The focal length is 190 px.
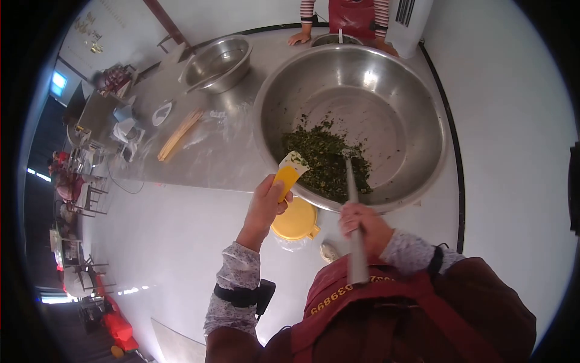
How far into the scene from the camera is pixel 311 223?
908mm

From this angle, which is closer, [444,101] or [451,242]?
[451,242]

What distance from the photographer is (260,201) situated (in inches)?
11.54

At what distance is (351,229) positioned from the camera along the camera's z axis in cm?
31.0

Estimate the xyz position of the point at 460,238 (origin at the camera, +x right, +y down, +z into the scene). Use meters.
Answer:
(1.079, 0.337, 0.877)

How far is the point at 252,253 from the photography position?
28.1cm

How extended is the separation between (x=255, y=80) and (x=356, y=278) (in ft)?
3.194

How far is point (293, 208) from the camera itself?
92.9cm

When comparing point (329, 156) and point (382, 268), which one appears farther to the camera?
point (329, 156)

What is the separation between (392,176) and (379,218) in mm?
376

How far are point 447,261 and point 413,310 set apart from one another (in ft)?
0.422

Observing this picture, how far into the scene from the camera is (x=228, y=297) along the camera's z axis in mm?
251

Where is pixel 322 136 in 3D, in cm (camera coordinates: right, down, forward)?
(7.9, -19.4, 67.4)

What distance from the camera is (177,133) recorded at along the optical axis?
0.745 m

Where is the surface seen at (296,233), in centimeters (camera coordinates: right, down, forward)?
(-2.5, 22.6, 92.3)

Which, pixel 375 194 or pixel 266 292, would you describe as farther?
pixel 375 194

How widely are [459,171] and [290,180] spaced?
1.329 metres

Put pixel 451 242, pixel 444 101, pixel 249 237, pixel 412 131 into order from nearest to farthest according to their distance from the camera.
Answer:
1. pixel 249 237
2. pixel 412 131
3. pixel 451 242
4. pixel 444 101

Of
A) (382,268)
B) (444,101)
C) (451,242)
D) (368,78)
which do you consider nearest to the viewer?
(382,268)

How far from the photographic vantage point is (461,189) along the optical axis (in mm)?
932

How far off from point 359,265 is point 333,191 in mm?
343

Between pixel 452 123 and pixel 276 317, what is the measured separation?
1968 millimetres

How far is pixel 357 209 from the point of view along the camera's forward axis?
13.13 inches
